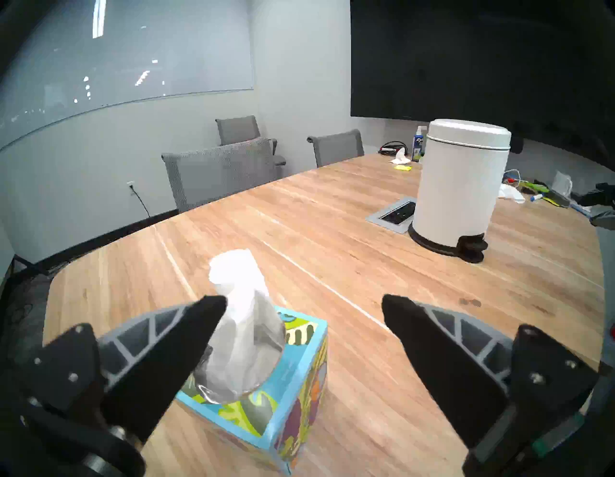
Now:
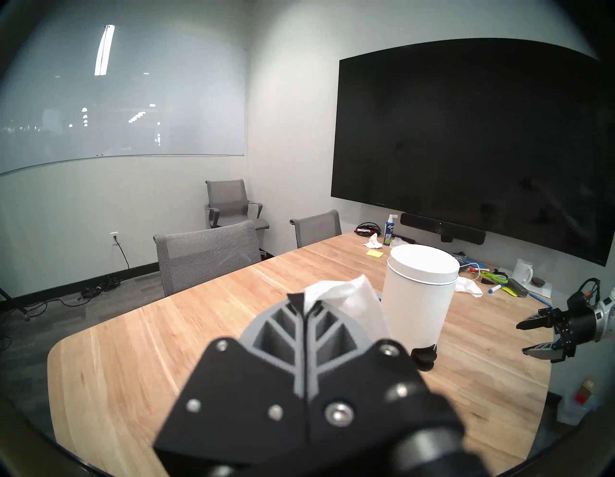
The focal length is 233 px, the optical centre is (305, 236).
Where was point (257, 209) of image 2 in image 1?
[272, 145]
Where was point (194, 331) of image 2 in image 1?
[211, 237]
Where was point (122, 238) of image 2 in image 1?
[139, 187]
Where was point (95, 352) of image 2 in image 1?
[103, 268]
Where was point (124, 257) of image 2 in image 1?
[143, 206]
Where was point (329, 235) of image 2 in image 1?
[351, 156]
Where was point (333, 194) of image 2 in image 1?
[353, 114]
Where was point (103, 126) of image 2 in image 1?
[106, 76]
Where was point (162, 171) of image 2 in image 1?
[170, 113]
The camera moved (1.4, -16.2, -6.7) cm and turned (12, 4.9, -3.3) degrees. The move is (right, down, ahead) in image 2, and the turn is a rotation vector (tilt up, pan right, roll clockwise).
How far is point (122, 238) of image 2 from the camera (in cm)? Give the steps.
Same point in image 1: (139, 187)
Lens distortion: too large to triangulate
Depth: about 205.7 cm
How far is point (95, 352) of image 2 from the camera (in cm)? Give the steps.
Same point in image 1: (103, 268)
Lens distortion: too large to triangulate
Depth: about 50.1 cm
